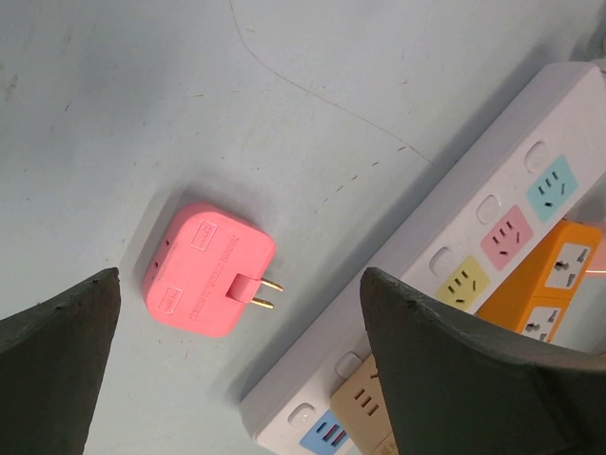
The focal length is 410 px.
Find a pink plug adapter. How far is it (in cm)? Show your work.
Location: (203, 281)
Edges: (189, 330), (244, 221)
Size in the image = √((244 - 189)² + (330 - 221)²) = 122 px
True size ≈ 6.5 cm
Depth = focal length × true size / size in the image = 410 × 6.5 / 122 = 21.8 cm
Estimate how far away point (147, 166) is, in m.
0.197
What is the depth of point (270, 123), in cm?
21.1
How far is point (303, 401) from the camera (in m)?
0.245
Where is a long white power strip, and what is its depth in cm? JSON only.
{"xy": [541, 155], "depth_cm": 24.3}
